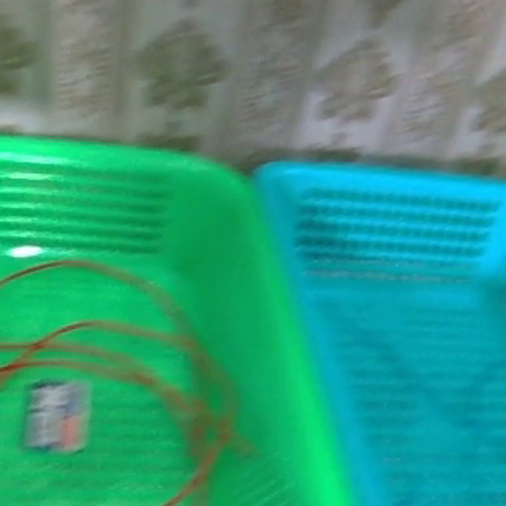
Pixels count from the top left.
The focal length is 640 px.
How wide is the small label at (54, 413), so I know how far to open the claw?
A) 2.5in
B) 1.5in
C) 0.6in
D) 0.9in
B) 1.5in
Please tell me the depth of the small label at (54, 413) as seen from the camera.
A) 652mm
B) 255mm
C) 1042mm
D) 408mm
D) 408mm
